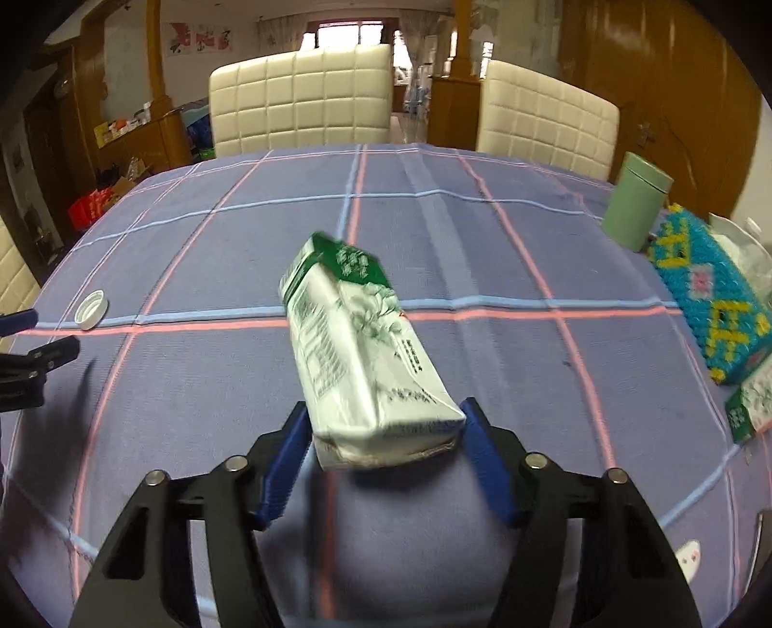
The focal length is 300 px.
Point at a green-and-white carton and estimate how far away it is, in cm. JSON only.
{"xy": [379, 402], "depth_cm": 9.1}
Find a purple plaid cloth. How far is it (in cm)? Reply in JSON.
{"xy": [531, 315], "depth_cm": 18.2}
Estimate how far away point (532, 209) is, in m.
0.29
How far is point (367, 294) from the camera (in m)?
0.12
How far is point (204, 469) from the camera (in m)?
0.11
